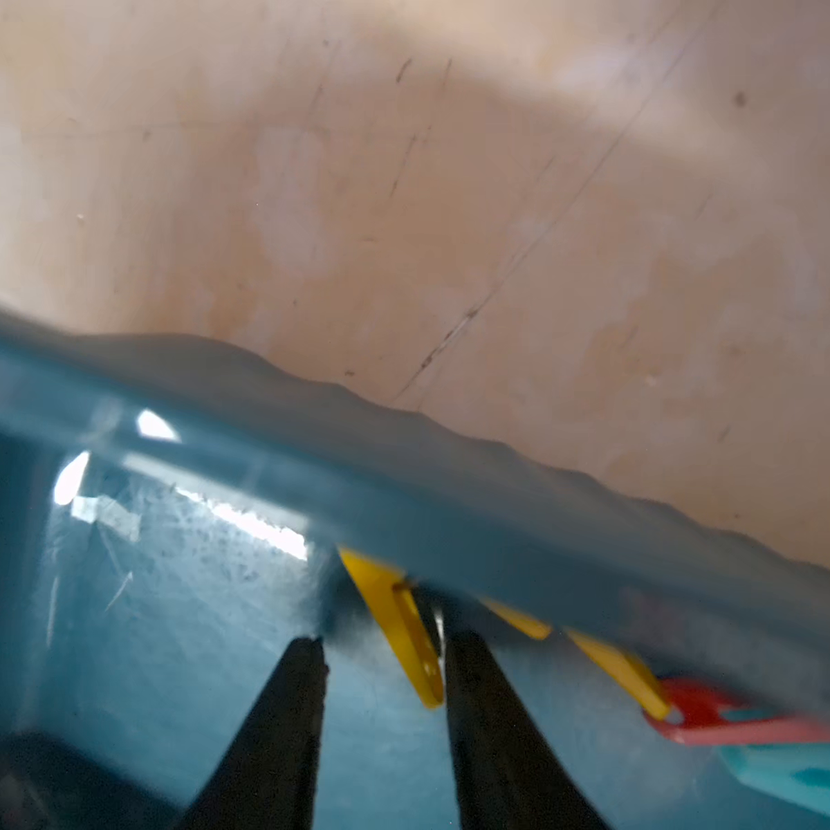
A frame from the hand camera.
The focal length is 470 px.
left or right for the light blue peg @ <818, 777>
right

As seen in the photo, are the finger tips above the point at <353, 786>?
yes

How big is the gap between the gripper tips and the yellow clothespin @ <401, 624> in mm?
around 14mm

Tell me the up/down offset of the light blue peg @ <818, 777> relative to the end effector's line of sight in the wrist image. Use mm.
12mm down

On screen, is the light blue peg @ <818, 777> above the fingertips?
no

